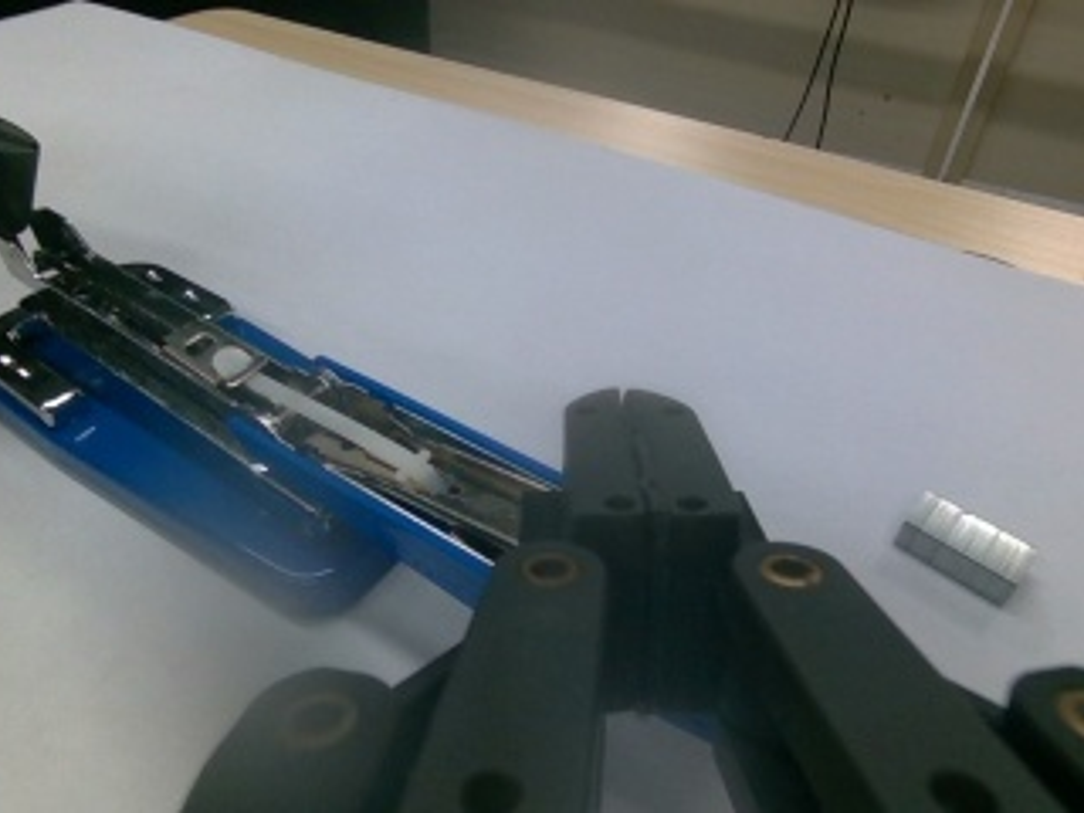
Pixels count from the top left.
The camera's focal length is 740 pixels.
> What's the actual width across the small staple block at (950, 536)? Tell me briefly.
About 1.4 cm, judging by the image.
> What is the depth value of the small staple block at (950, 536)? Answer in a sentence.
The small staple block at (950, 536) sits about 15.5 cm away.
